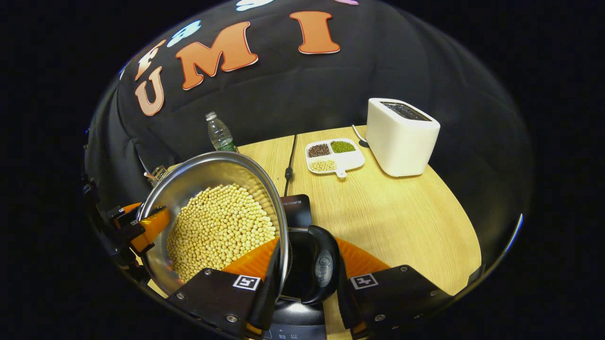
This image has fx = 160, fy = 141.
- Is the wooden table at (401,221) located more distant from the camera compared to point (229,78)?
A: No
B: Yes
- A
- So is the black induction cooktop at (297,210) further from the camera than 60 centimetres, would you say?
A: No
B: Yes
- A
- Distance from camera: which is greater, point (367,124) or the pot at (199,179)?
A: the pot at (199,179)
B: point (367,124)
- B
- Hey, which is nearer the camera, point (202,82) or the white toaster at (401,136)?
A: the white toaster at (401,136)
B: point (202,82)
- A
